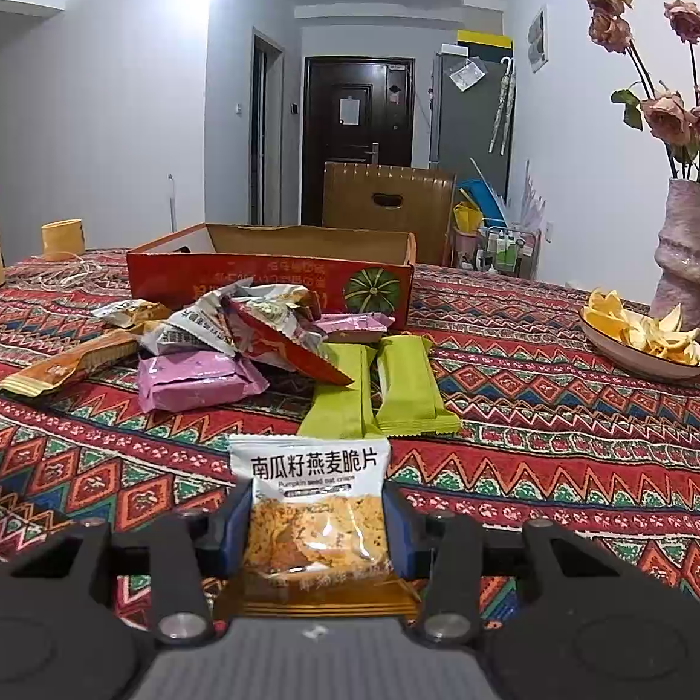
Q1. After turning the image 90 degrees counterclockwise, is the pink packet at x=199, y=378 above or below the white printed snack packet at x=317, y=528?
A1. Below

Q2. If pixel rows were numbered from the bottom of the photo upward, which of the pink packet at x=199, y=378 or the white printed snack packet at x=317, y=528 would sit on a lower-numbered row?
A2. The white printed snack packet

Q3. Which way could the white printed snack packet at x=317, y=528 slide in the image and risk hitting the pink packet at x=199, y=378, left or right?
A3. Left

